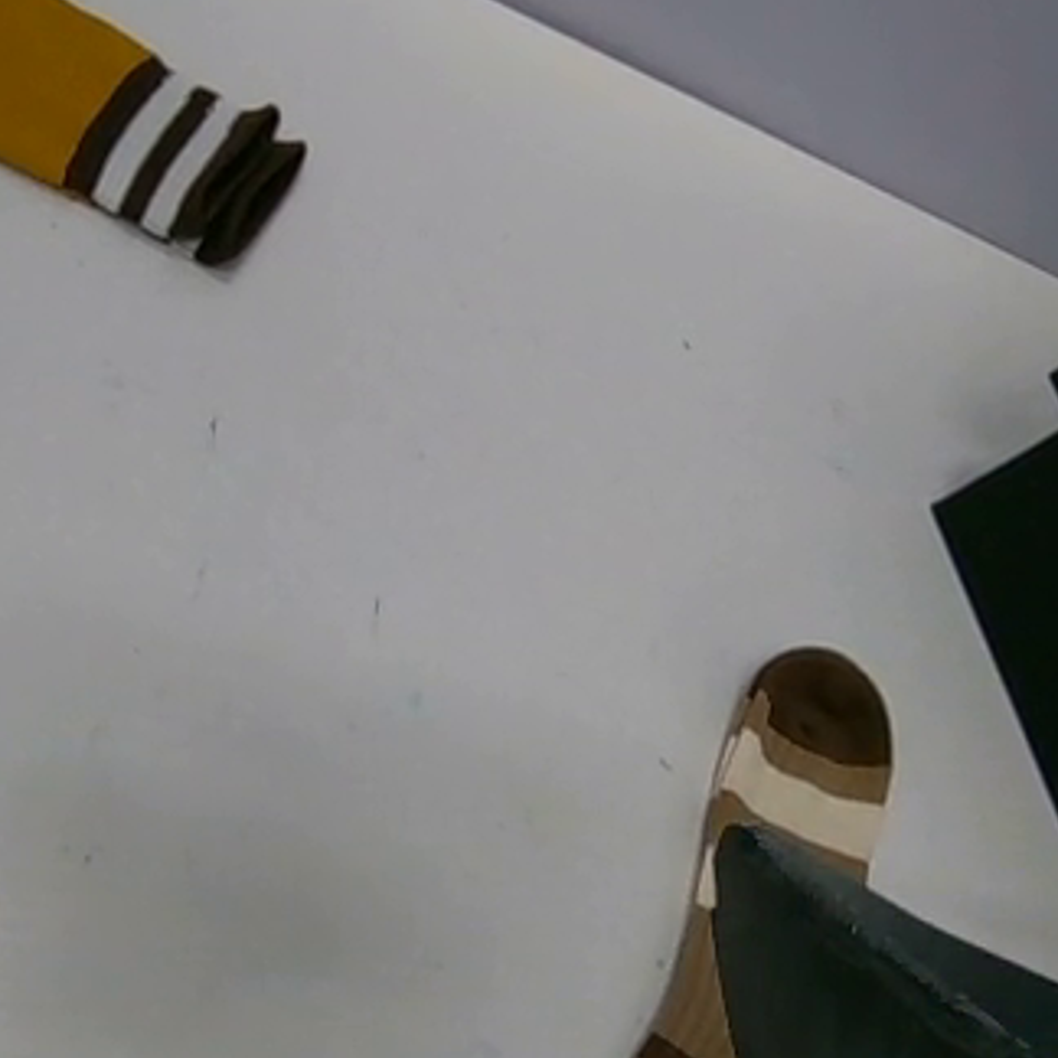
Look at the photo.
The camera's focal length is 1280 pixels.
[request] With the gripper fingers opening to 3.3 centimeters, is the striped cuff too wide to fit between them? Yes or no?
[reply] Yes
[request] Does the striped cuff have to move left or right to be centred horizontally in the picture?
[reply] Right
